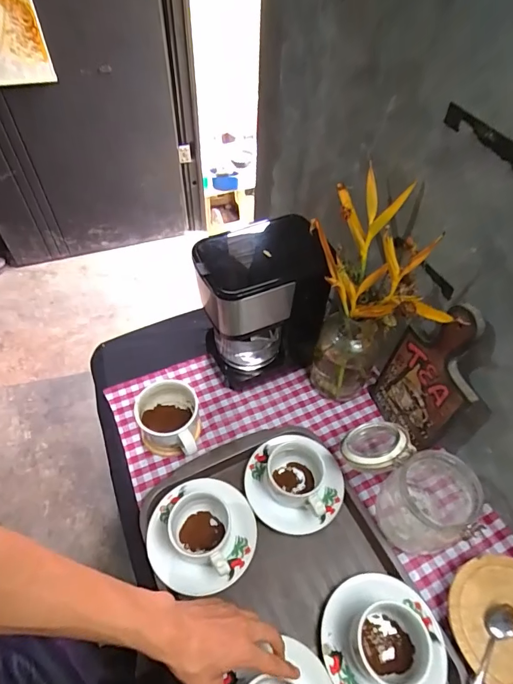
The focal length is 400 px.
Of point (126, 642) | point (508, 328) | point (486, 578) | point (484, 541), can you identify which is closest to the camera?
point (126, 642)

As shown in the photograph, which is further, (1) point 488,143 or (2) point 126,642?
(1) point 488,143

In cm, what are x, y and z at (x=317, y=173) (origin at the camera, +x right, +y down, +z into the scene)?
(11.9, -33.0, 78.7)

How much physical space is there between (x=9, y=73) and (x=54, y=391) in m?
0.99

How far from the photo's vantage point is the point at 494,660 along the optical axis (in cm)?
46.9

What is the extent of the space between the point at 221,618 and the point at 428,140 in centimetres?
58.9

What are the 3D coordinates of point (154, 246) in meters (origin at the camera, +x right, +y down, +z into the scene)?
(-0.480, -0.446, 1.890)

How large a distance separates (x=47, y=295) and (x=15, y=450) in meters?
0.65

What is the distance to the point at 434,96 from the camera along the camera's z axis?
1.538 ft

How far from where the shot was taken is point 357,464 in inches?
22.20

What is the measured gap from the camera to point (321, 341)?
699mm

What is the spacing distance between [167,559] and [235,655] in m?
0.19

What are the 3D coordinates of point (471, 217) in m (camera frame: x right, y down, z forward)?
(0.251, -0.146, 0.471)

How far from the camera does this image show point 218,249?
0.60 meters

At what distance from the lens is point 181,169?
1733 mm

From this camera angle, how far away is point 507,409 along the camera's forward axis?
509mm

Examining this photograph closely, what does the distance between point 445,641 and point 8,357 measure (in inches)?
62.63

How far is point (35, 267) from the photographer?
5.688ft

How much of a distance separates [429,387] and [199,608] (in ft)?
1.31

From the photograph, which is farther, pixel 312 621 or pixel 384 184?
pixel 384 184

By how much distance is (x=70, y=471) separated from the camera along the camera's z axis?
128.9 centimetres

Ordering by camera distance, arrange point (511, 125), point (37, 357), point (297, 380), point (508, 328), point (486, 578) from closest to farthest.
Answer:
point (511, 125) → point (508, 328) → point (486, 578) → point (297, 380) → point (37, 357)
